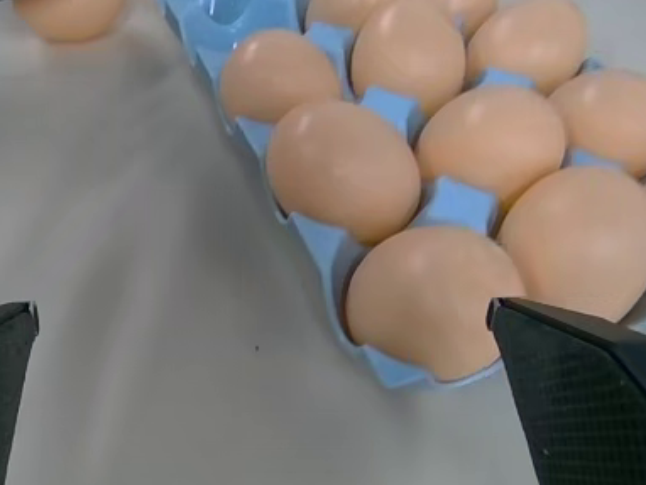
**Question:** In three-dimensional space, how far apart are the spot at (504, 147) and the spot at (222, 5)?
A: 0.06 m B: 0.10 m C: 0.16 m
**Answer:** C

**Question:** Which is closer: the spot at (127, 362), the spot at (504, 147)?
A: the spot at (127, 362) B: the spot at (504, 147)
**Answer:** A

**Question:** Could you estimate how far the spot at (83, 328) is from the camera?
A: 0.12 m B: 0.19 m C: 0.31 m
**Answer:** B

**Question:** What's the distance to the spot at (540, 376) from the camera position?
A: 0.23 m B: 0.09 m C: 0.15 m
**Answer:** B

